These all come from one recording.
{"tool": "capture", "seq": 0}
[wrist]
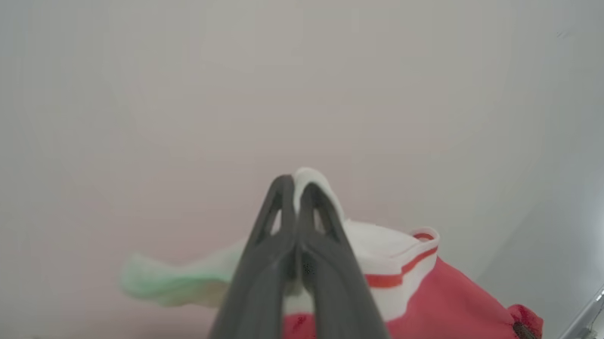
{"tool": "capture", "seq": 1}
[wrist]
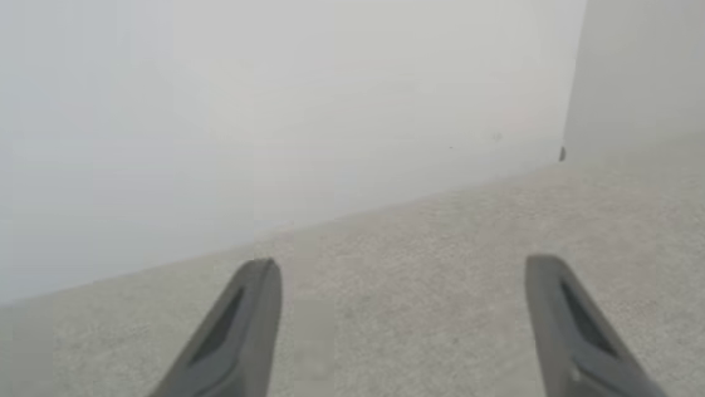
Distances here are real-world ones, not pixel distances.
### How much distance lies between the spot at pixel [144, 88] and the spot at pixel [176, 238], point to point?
Roughly 0.131 m in a straight line.

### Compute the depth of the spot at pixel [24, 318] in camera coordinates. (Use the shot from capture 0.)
Maybe 0.308 m.

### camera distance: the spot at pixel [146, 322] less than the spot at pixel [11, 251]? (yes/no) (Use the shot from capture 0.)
No

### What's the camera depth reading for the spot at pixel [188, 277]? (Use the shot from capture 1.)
Depth: 0.324 m.

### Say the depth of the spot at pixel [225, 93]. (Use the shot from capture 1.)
Roughly 0.505 m from the viewpoint.

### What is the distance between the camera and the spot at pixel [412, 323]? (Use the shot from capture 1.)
0.272 m, roughly.

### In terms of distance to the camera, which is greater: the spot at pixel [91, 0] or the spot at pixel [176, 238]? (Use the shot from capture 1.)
That's the spot at pixel [176, 238].

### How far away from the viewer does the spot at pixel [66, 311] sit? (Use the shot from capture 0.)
It's 0.321 m away.

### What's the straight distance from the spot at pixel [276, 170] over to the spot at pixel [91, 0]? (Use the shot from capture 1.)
About 0.196 m apart.

